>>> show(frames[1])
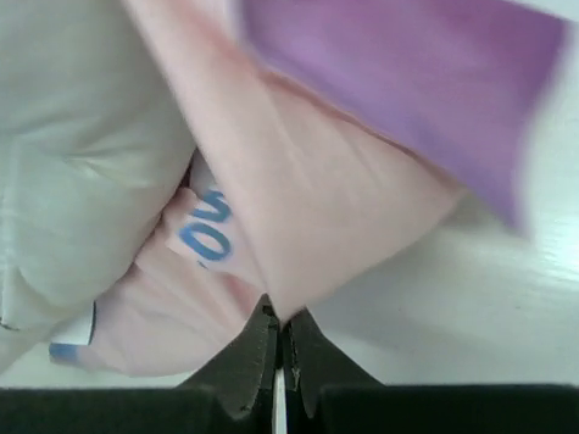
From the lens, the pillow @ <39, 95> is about 20 cm away.
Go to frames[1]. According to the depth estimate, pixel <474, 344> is 25 cm from the camera.
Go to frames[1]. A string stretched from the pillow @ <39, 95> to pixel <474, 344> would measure 24 cm.
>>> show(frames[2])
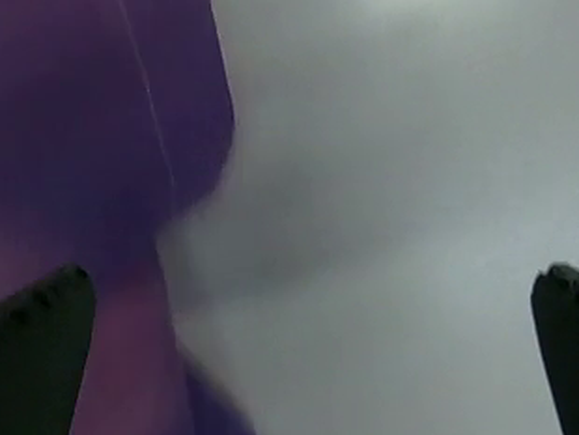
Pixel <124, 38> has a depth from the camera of 30 cm.
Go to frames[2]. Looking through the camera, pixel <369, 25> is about 30 cm away.
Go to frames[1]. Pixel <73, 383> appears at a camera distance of 42 cm.
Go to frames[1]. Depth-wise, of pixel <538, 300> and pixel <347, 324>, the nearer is pixel <538, 300>.
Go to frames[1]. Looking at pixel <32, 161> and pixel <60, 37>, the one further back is pixel <32, 161>.
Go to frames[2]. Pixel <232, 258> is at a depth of 33 cm.
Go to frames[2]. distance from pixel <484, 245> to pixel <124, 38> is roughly 18 cm
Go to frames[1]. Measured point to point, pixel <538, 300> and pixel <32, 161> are 26 cm apart.
